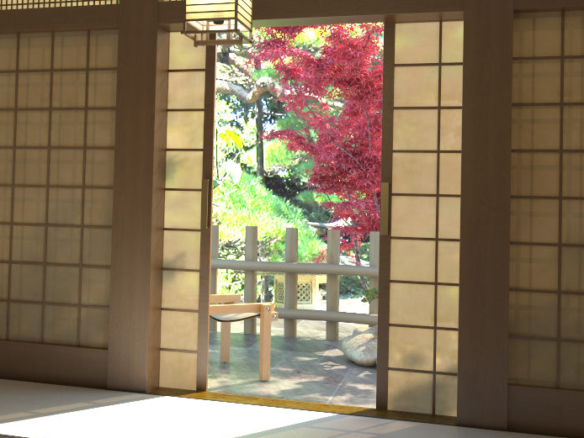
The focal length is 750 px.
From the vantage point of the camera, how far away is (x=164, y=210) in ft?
15.3

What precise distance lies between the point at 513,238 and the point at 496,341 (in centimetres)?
56

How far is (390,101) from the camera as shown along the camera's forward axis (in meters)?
4.33

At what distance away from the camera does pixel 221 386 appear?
16.9 ft

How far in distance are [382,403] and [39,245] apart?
2342mm

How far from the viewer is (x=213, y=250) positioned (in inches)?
287

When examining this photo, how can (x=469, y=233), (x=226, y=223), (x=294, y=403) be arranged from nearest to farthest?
(x=469, y=233) < (x=294, y=403) < (x=226, y=223)

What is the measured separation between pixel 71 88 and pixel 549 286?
3.08 meters

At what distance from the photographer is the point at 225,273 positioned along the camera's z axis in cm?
1058

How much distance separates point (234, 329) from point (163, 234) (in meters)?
3.54

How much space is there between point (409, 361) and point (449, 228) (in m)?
0.80

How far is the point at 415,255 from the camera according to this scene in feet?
14.2

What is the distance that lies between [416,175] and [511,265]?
710 mm

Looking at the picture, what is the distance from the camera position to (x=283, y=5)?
4.27 meters

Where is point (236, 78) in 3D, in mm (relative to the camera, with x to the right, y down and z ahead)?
(-797, -2003, 10523)

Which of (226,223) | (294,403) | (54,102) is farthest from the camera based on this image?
(226,223)

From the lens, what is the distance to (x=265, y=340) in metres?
5.33

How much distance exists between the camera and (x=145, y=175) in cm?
446

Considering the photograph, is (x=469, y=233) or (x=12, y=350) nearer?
(x=469, y=233)

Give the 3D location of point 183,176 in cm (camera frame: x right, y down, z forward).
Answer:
(-68, -26, 463)

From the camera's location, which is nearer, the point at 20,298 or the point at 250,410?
the point at 250,410

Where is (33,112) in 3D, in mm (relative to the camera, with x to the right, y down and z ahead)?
(-1679, -692, 4725)

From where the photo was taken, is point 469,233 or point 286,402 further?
point 286,402
